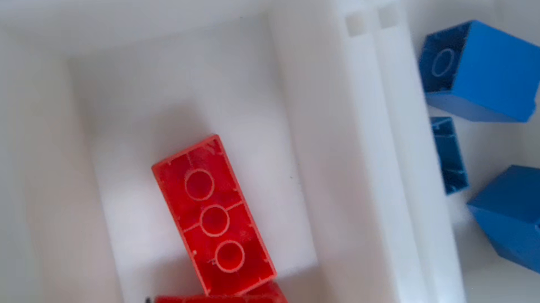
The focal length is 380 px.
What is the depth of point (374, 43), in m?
0.109
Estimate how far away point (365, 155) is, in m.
0.110
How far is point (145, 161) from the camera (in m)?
0.176
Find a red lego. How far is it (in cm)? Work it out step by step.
Pixel: (197, 179)
Endpoints: (181, 234), (246, 206)
Size in pixels = √((246 - 181)² + (234 - 206)²) = 71 px
Physical size ≈ 3.0 cm
Distance = focal length × physical size / size in pixels = 380 × 3.0 / 71 = 16.1 cm
